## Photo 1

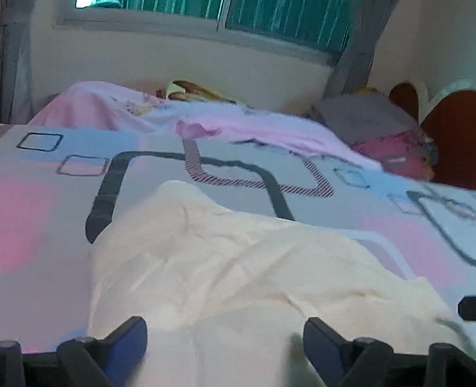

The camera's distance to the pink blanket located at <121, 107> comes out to 0.947 m.
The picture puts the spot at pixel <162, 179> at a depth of 0.465 m.
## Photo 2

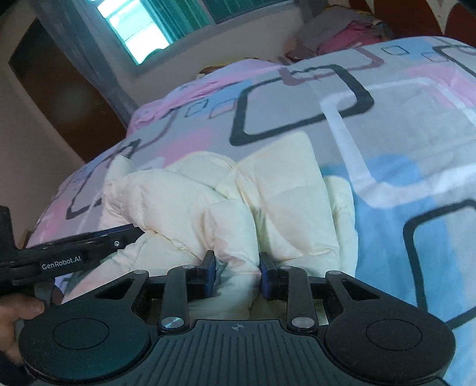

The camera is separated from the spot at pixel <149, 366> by 0.038 m.
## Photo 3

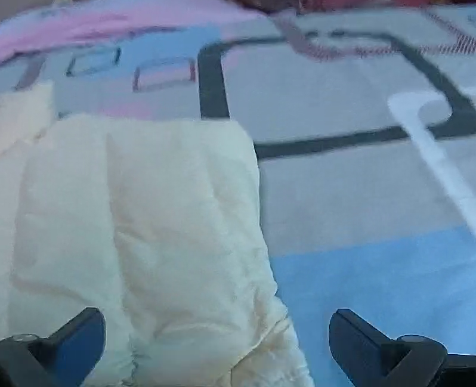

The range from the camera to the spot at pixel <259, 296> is 0.200 m.
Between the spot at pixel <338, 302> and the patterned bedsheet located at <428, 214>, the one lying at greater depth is the patterned bedsheet located at <428, 214>.
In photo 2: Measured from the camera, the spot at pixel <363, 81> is 0.322 m away.
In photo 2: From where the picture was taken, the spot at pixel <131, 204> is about 0.169 m away.
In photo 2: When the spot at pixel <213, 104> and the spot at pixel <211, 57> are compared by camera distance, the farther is the spot at pixel <211, 57>.
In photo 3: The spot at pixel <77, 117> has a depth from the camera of 0.333 m.
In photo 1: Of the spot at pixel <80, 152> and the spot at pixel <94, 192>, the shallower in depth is the spot at pixel <94, 192>.
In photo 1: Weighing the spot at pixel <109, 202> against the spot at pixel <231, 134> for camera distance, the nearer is the spot at pixel <109, 202>.
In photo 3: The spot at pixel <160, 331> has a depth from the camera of 0.192 m.
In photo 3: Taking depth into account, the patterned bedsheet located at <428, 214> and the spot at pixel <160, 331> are 0.180 m apart.
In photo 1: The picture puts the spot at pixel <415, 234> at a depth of 0.507 m.
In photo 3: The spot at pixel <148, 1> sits 0.738 m from the camera.
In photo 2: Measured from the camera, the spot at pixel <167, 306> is 0.064 m away.
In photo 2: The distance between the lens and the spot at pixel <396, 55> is 0.342 m.
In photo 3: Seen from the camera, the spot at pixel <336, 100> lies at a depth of 0.384 m.
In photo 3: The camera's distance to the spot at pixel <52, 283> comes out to 0.215 m.
